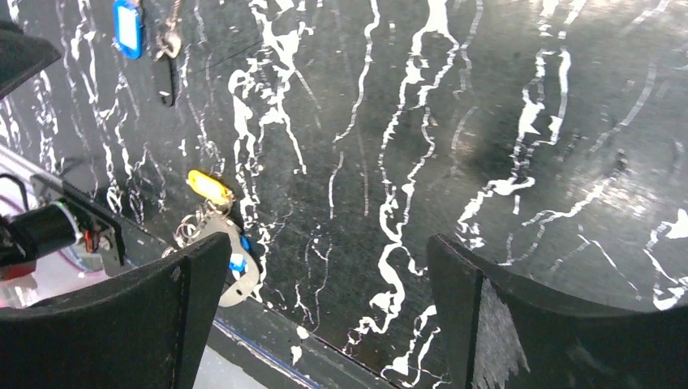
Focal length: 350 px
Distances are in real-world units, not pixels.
The Euclidean distance from the spot at (541,241) to the spot at (207,297) measures 6.9 inches.
From the lens, the spot at (289,168) is about 10.5 inches away.
The spot at (294,47) and the spot at (289,168) sit about 3.4 inches from each other.
Looking at the spot at (294,47) and the spot at (230,78), what sits nearer the lens is the spot at (294,47).
Taking depth into account, the spot at (621,93) and the spot at (204,319) are 7.8 inches apart.
Checking the spot at (207,297) against the spot at (621,93), the one with less depth is the spot at (207,297).
Of the spot at (204,319) and the spot at (541,241), the camera is closer to the spot at (204,319).
